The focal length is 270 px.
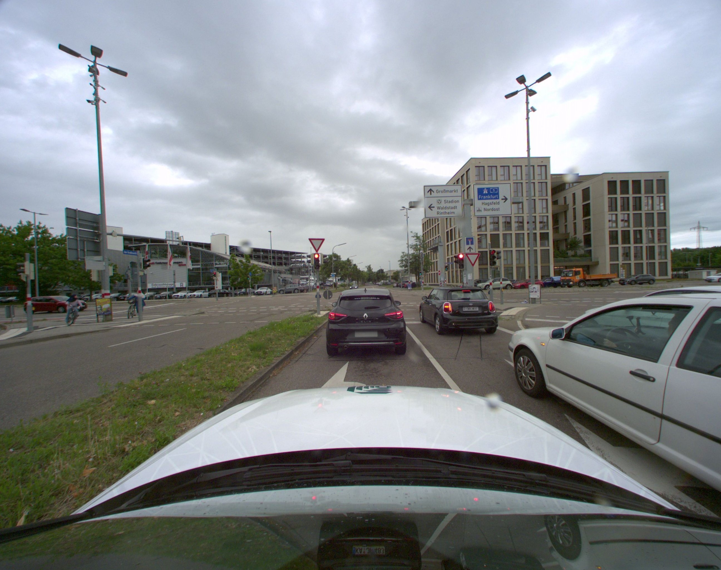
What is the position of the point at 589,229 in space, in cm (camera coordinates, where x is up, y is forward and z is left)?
(1435, 7279, -6044)

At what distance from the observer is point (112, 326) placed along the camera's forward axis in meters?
12.3

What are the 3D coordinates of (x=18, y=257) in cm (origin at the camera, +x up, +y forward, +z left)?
(374, 3927, 5056)

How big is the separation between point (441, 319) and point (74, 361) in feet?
28.9

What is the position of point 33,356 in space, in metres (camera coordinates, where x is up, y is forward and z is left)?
(-1.77, 6.59, 8.11)

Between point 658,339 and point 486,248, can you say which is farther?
point 486,248

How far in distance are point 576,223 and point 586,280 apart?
37734 mm

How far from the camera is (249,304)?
2433 centimetres

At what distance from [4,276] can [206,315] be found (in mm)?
47969

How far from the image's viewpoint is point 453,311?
25.3 feet

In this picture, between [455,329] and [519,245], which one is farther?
[519,245]

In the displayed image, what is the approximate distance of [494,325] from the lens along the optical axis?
30.2ft

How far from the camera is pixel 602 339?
2826 millimetres

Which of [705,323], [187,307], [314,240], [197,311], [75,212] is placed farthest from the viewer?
[187,307]

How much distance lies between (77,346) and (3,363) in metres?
1.81

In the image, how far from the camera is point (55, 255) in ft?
134

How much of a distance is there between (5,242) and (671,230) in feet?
388

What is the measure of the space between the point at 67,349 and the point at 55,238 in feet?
182

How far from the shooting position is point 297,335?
7.54 m

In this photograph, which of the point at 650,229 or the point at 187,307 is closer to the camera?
the point at 187,307

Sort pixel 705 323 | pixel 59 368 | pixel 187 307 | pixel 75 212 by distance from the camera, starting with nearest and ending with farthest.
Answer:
1. pixel 705 323
2. pixel 59 368
3. pixel 75 212
4. pixel 187 307

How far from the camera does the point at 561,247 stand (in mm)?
69735

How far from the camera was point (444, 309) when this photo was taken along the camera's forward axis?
749 cm
